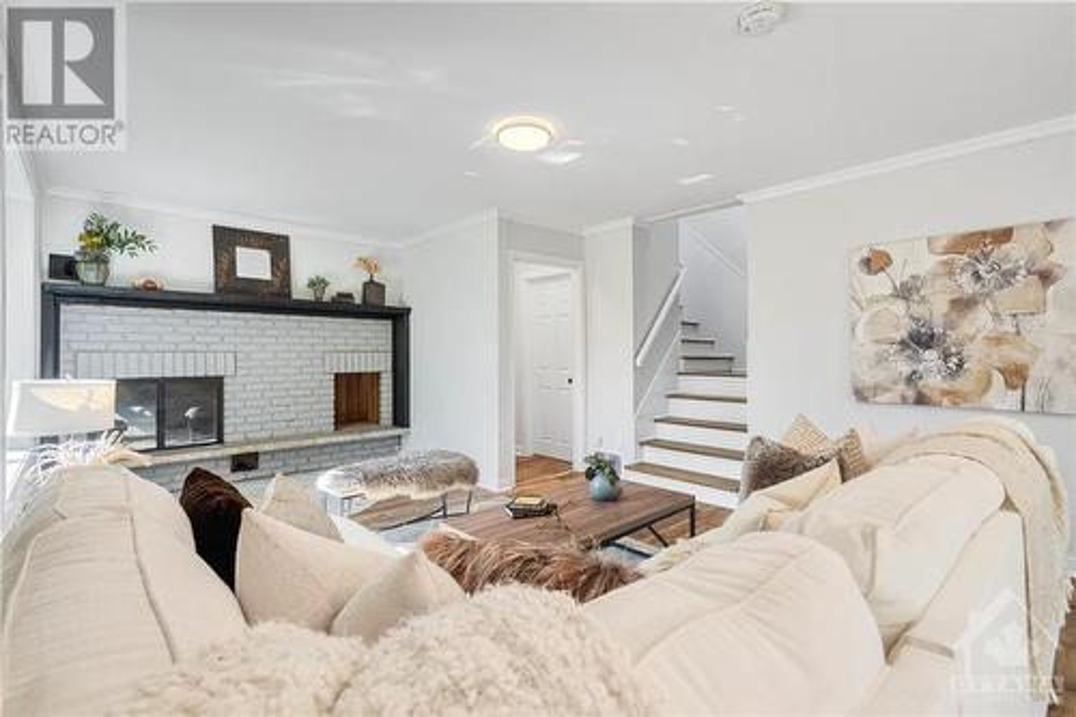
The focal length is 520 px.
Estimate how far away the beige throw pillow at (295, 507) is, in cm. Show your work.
Edges: (258, 506), (343, 539)
Actual size: about 23.3 cm
Apparent size = sqrt((343 - 258)^2 + (539 - 506)^2) = 91 px
Distance from the camera = focal length * actual size / apparent size = 520 * 23.3 / 91 = 133.1 cm
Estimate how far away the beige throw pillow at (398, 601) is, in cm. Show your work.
Edges: (329, 632), (451, 576)
Actual size: about 19.2 cm
Apparent size = sqrt((451 - 329)^2 + (632 - 576)^2) = 134 px
Distance from the camera = focal length * actual size / apparent size = 520 * 19.2 / 134 = 74.5 cm
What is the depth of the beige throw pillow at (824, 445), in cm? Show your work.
Edges: (791, 421), (870, 467)
Actual size: about 36.4 cm
Apparent size = sqrt((870 - 791)^2 + (467 - 421)^2) = 91 px
Distance from the camera = focal length * actual size / apparent size = 520 * 36.4 / 91 = 208.0 cm
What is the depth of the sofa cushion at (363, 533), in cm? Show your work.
Edges: (330, 516), (405, 553)
Actual size: about 32.1 cm
Apparent size = sqrt((405 - 330)^2 + (553 - 516)^2) = 84 px
Distance from the camera = focal length * actual size / apparent size = 520 * 32.1 / 84 = 198.7 cm
